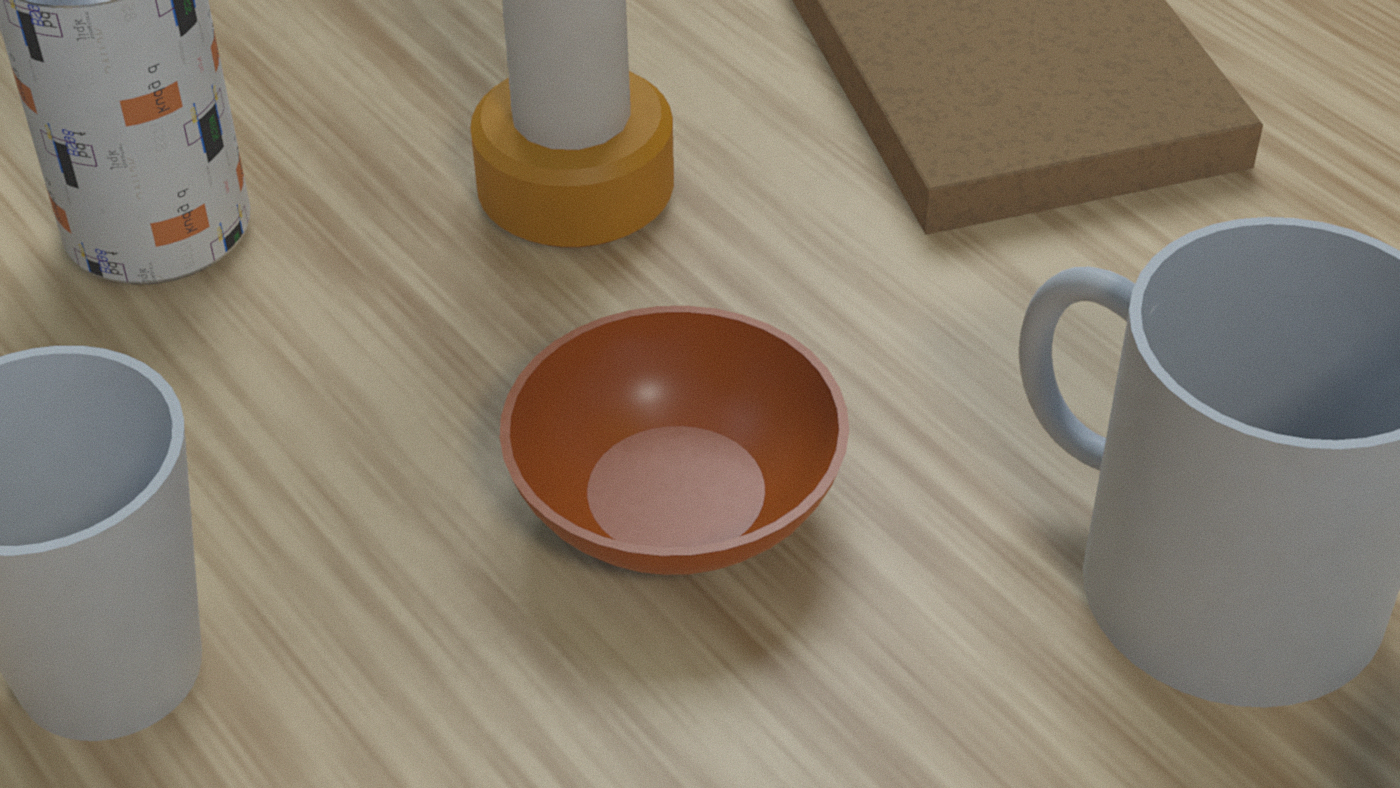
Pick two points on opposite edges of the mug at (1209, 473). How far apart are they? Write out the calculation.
Actual size ~ 13.4 cm
Edges: (1209, 226), (1209, 700)
Apparent size = 700 - 226 = 474 px
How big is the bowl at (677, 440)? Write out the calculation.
Actual size ~ 10.4 cm
Edges: (500, 440), (847, 440)
Apparent size = 847 - 500 = 347 px
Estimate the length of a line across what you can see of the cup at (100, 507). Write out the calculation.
Actual size ~ 11.1 cm
Edges: (100, 740), (101, 348)
Apparent size = sqrt((101 - 100)**2 + (740 - 348)**2) = 392 px
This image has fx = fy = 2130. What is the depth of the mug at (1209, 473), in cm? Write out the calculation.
Depth = focal length * actual size / apparent size = 2130 * 13.4 / 474 = 60.2 cm
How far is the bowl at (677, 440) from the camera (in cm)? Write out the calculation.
Depth = focal length * actual size / apparent size = 2130 * 10.4 / 347 = 63.8 cm
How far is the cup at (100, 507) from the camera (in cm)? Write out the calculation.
Depth = focal length * actual size / apparent size = 2130 * 11.1 / 392 = 60.3 cm
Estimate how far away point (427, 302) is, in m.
0.73
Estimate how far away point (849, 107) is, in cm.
80.6
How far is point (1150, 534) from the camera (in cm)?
58.2
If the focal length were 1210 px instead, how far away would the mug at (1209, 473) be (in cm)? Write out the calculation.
Depth = focal length * actual size / apparent size = 1210 * 13.4 / 474 = 34.2 cm
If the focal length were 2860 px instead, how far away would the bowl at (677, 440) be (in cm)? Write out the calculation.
Depth = focal length * actual size / apparent size = 2860 * 10.4 / 347 = 85.7 cm
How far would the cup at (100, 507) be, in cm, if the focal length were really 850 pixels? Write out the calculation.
Depth = focal length * actual size / apparent size = 850 * 11.1 / 392 = 24.1 cm
